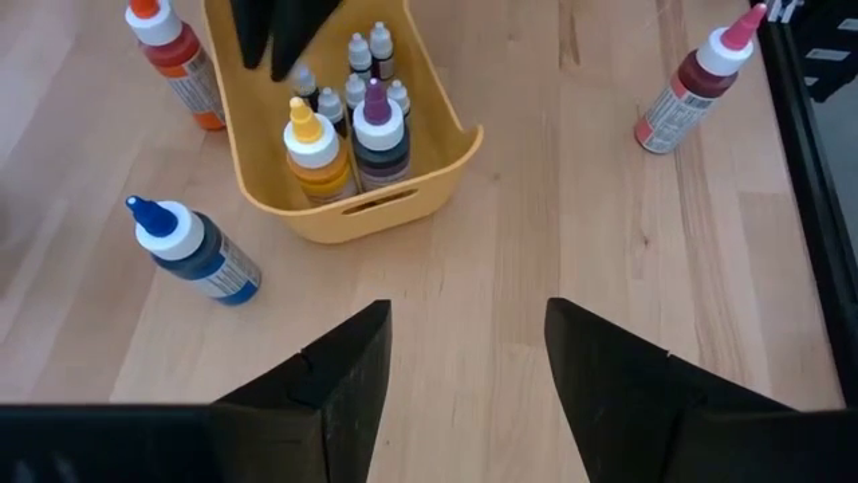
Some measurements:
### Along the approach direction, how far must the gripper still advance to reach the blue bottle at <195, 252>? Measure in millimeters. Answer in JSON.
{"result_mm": 111}

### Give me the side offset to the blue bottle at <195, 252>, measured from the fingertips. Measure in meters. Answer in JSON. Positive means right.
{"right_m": -0.133}

